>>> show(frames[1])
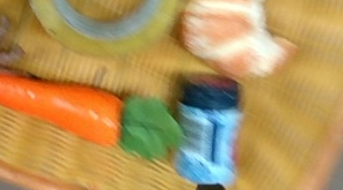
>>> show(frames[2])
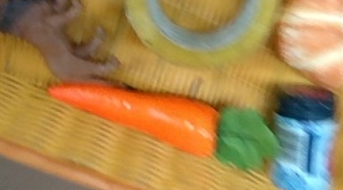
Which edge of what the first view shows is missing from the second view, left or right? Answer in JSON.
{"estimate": "right"}
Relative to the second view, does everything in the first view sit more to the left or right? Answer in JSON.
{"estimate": "left"}
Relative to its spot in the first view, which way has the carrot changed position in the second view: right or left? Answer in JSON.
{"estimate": "right"}
